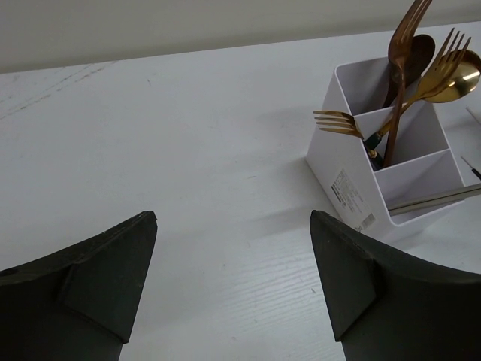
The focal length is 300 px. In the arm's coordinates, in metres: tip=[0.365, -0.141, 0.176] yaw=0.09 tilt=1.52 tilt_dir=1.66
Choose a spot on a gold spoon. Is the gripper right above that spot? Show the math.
Gold spoon: pixel (453, 78)
Where the gripper would land: (227, 301)
Gap right in the image ≈ 0.198 m
Gap up in the image ≈ 0.158 m
Image right, in the arm's axes = (cos(yaw), sin(yaw)) = (cos(0.09), sin(0.09)) = (0.996, 0.090)
Image up, in the arm's axes = (-sin(yaw), cos(yaw)) = (-0.090, 0.996)
Move = gap right × image right + gap up × image up = 0.198 × (0.996, 0.090) + 0.158 × (-0.090, 0.996) = (0.183, 0.175) m
Target = tip + move = (0.365, -0.141) + (0.183, 0.175) = (0.548, 0.034) m
Length of the move = √(0.183² + 0.175²) = 0.253 m
Lined up (within 0.02 m)? 0.253 ≥ 0.02, so no
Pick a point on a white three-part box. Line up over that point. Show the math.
White three-part box: pixel (347, 180)
Where the gripper would land: (227, 301)
Gap right in the image ≈ 0.120 m
Gap up in the image ≈ 0.106 m
Image right, in the arm's axes = (cos(yaw), sin(yaw)) = (cos(0.09), sin(0.09)) = (0.996, 0.090)
Image up, in the arm's axes = (-sin(yaw), cos(yaw)) = (-0.090, 0.996)
Move = gap right × image right + gap up × image up = 0.120 × (0.996, 0.090) + 0.106 × (-0.090, 0.996) = (0.110, 0.116) m
Target = tip + move = (0.365, -0.141) + (0.110, 0.116) = (0.475, -0.025) m
Length of the move = √(0.110² + 0.116²) = 0.160 m
Lined up before moving (within 0.02 m)? 0.160 ≥ 0.02, so no
